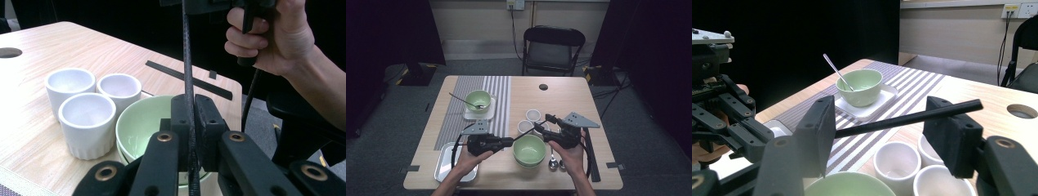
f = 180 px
Question: Compute the depth of pixel (723,24) in camera coordinates. Give it in millimetres. A rough figure will do. Format: JSON
Answer: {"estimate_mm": 665}

Question: Is pixel (743,50) more than 300mm from where the picture was taken? Format: JSON
Answer: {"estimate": true}

Question: In terms of distance to the camera, which is greater: pixel (936,11) or pixel (727,37)? Format: JSON
Answer: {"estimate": "pixel (936,11)"}

Question: Check which of pixel (946,107) and pixel (911,151) is farther from the camera. Format: JSON
Answer: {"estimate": "pixel (911,151)"}

Question: please estimate depth for pixel (1022,112)
Give it in millimetres. A rough figure will do. Format: JSON
Answer: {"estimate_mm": 370}

Question: Please determine how far apart pixel (727,37) and pixel (936,11) are. Give it in millimetres. A rough figure will do. Format: JSON
Answer: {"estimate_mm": 1662}

